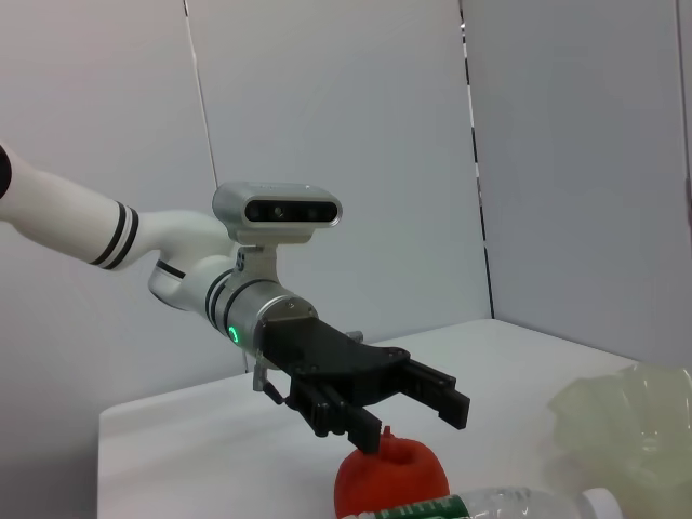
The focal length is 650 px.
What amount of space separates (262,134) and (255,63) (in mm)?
94

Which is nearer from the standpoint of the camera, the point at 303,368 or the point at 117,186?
the point at 303,368

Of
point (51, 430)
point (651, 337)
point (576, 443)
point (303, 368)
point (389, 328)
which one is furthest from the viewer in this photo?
point (389, 328)

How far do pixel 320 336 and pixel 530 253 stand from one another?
0.545m

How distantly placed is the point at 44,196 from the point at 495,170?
0.644 meters

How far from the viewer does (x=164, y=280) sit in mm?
596

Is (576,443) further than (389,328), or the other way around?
(389,328)

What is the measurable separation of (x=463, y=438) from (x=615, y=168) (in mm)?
352

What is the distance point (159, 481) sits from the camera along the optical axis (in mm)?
614

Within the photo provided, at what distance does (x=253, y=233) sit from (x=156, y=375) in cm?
47.6

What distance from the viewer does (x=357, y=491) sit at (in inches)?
18.02

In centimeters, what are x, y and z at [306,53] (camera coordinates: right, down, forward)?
(-6.5, -28.7, 90.9)

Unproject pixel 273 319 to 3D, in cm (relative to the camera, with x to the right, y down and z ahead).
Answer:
(-5.9, 4.3, 48.1)

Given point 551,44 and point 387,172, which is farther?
point 387,172

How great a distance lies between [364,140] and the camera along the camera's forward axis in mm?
952

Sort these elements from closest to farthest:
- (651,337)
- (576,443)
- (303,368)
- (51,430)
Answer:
(303,368) → (576,443) → (651,337) → (51,430)

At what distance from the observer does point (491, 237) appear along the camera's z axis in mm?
1015

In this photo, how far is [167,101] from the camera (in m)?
0.861

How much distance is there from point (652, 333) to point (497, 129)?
0.360 metres

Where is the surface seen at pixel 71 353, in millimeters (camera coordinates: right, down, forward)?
(-363, 119, 853)

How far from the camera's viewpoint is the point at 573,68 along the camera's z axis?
2.527 ft

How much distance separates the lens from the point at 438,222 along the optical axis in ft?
3.306

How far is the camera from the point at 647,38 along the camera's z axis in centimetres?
66.3
